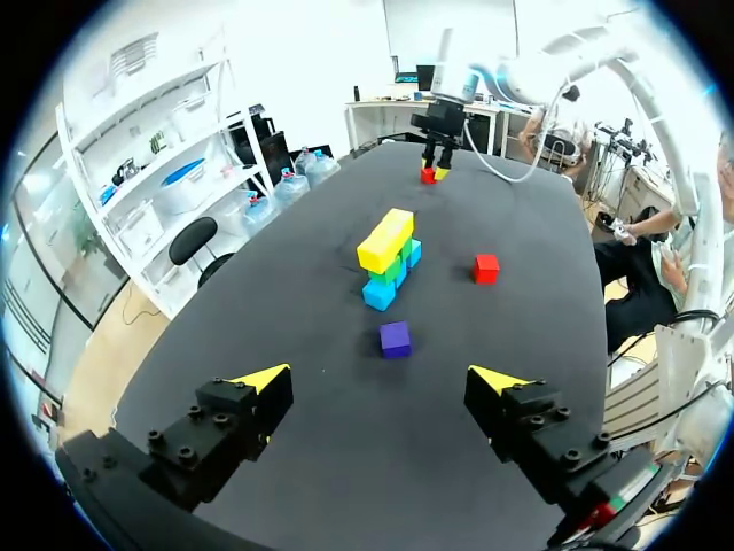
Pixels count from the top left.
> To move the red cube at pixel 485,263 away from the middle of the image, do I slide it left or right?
Right
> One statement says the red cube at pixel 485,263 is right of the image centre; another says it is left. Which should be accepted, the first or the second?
The first
